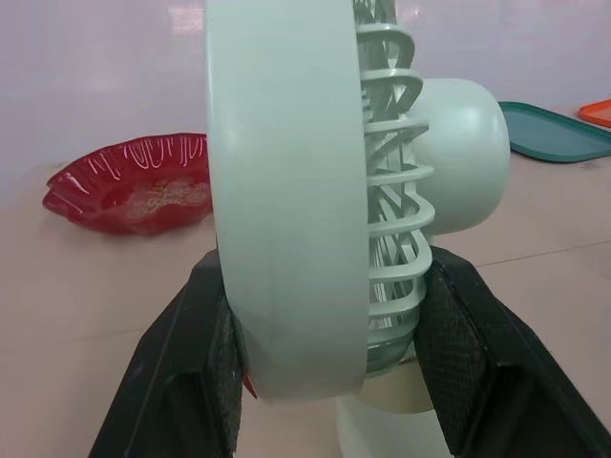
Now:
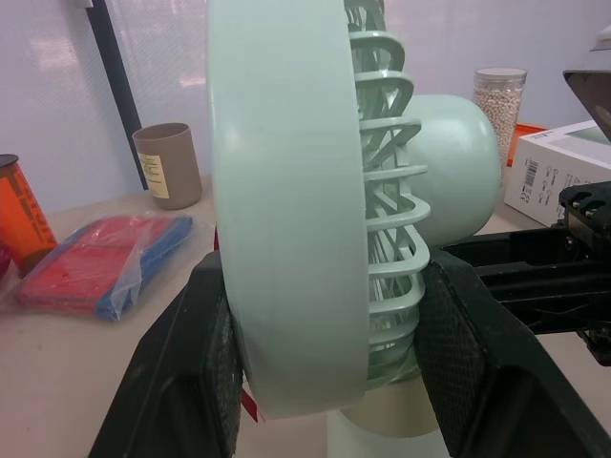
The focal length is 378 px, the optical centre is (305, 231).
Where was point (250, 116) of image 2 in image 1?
moved
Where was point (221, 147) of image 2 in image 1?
moved
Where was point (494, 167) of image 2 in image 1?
moved
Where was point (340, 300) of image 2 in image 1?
moved
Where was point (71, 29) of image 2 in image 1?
out of view
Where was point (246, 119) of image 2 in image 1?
moved
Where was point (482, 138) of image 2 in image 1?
moved
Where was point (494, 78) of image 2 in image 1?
out of view
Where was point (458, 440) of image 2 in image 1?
on the gripper
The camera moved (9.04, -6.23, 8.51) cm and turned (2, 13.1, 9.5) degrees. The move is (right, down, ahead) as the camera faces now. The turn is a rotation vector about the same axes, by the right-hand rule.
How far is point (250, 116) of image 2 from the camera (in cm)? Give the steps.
Same point in image 1: it moved, so can't triangulate
Depth ~ 6.4 cm
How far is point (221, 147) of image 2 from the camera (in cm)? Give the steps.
Same point in image 1: it moved, so can't triangulate
Depth ~ 6.2 cm
